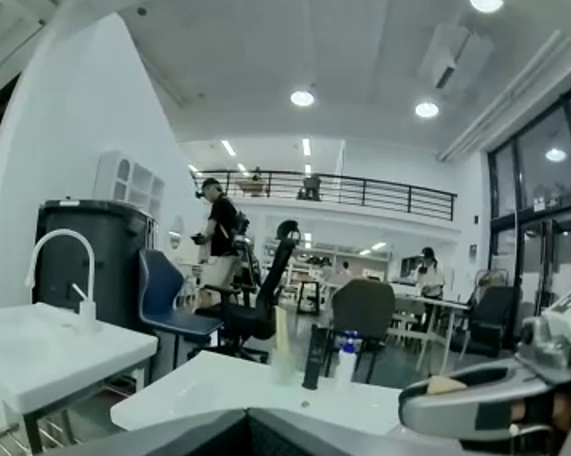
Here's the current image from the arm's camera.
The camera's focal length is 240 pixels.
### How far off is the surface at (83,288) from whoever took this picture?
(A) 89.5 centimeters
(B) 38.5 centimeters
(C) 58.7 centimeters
A

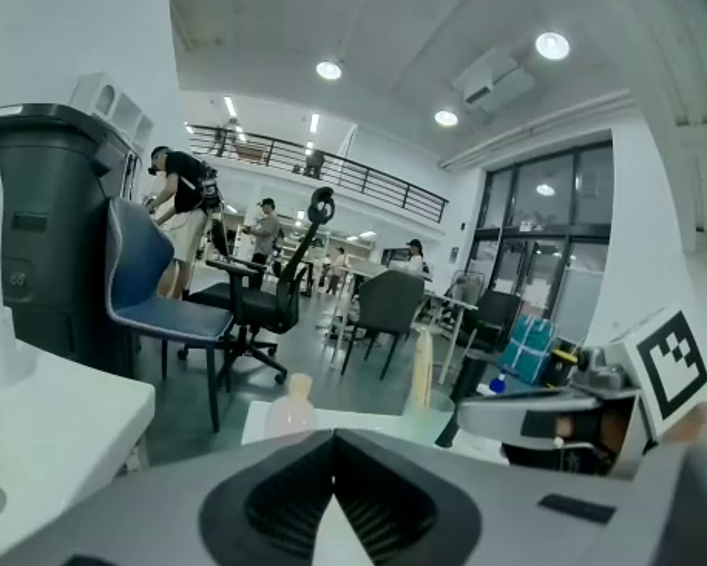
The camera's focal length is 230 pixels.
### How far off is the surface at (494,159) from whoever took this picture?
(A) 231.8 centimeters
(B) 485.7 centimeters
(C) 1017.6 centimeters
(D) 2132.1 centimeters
B

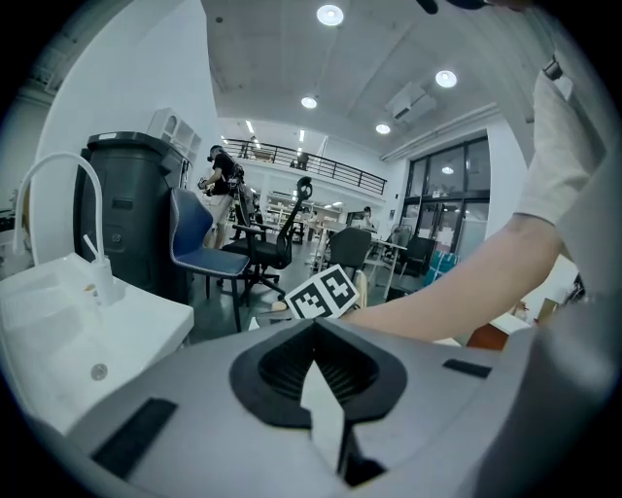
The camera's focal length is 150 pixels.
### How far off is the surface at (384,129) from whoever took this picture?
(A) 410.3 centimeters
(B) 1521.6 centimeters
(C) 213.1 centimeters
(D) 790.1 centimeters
A

